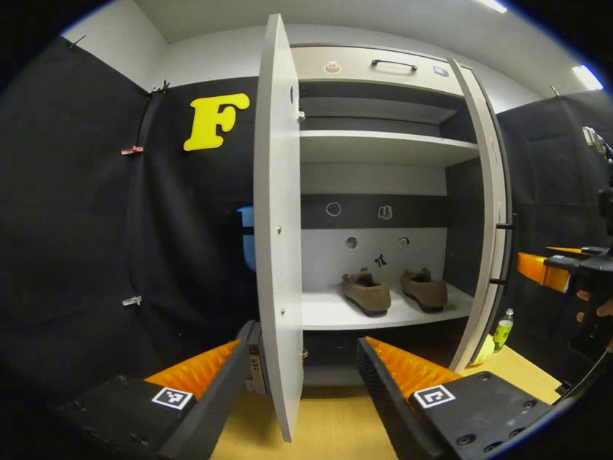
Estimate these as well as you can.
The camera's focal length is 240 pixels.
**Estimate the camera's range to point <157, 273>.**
Point <157, 273> sits about 31.9 in away.

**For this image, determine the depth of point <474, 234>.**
Maybe 20.5 in.

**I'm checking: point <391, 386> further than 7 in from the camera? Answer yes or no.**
No.

